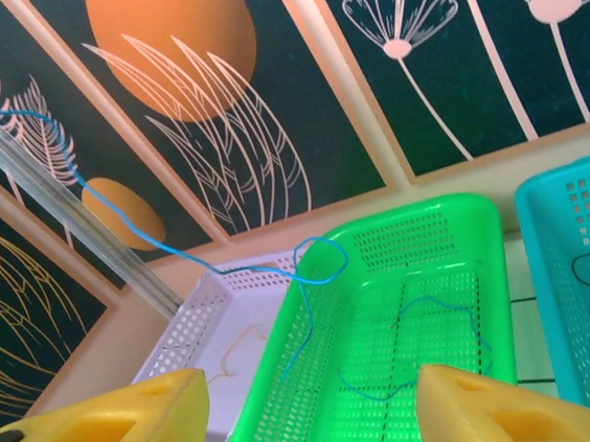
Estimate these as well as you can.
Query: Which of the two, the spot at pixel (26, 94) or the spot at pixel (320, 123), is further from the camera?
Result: the spot at pixel (26, 94)
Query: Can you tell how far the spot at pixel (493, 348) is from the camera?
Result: approximately 0.329 meters
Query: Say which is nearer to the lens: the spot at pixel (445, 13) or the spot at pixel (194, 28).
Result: the spot at pixel (445, 13)
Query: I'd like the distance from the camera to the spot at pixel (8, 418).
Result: approximately 0.656 meters
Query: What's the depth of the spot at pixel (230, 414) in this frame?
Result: approximately 0.567 meters
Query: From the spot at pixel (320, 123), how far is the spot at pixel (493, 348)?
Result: approximately 0.341 meters
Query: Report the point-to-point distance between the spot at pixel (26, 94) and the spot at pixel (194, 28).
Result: approximately 0.342 meters
